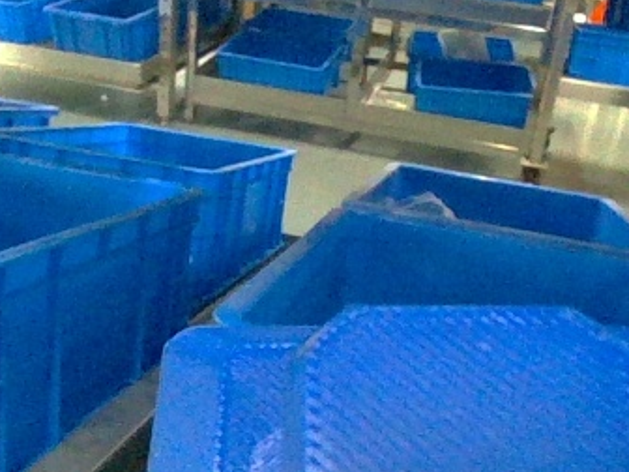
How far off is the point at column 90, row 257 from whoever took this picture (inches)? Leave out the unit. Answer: 21.5
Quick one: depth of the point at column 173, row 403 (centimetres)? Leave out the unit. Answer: 7.1
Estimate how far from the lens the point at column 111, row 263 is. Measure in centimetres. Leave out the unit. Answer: 58.1
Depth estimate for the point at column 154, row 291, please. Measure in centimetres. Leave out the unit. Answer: 68.0
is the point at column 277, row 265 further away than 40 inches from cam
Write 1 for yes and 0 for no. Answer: 0
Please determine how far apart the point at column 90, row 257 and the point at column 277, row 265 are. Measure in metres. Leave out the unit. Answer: 0.140
